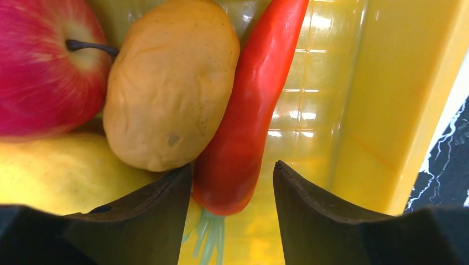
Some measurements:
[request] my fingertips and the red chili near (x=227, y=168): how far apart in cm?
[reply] around 1.1 cm
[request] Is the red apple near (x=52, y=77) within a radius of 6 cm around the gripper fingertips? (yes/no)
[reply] no
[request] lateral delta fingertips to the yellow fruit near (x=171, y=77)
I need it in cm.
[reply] 1.7 cm to the left
